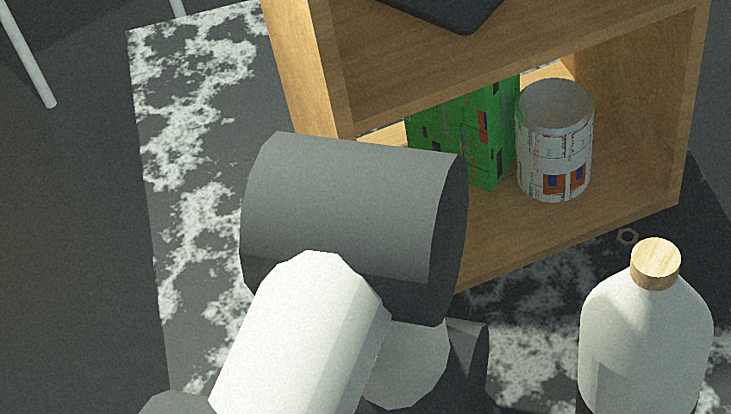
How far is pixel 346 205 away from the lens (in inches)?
24.06

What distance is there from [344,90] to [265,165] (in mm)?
163

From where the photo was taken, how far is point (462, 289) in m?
1.033

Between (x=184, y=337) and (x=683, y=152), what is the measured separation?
509 millimetres

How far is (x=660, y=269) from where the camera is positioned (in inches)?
25.86

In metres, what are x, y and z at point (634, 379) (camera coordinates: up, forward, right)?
(-0.113, 0.700, 0.177)

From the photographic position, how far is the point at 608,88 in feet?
3.574

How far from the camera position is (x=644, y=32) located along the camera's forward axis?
3.157 feet

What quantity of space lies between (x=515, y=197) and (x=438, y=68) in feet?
0.931

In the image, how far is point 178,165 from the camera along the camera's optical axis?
1.185m

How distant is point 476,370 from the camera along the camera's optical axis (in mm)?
828

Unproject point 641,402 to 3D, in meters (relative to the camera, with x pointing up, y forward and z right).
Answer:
(-0.132, 0.722, 0.187)

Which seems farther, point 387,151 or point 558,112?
point 558,112

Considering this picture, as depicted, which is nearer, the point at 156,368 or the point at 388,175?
the point at 388,175

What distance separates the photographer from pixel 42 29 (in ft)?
9.020

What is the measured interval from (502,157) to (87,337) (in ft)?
4.309

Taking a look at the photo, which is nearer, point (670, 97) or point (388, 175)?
point (388, 175)
